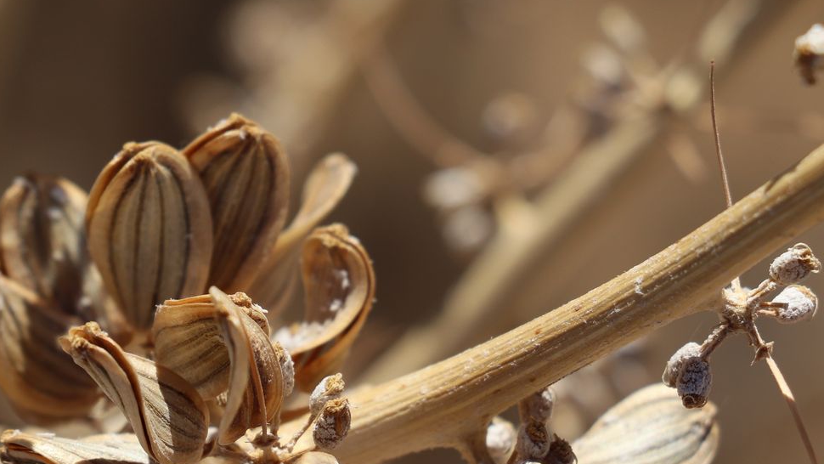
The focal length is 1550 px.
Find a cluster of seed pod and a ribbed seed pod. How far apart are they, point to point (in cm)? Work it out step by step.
Cluster of seed pod: at (745, 321), depth ≈ 9.9 cm
Ribbed seed pod: at (150, 229), depth ≈ 11.5 cm
Offset in the image plane ≈ 4.0 cm
Depth offset = 11.5 − 9.9 = 1.6 cm
Distance = √(offset in the image plane² + depth offset²) = √(4.0² + 1.6²) = 4.3 cm
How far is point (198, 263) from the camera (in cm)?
11.7
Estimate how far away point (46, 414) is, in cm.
12.3
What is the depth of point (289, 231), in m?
0.12
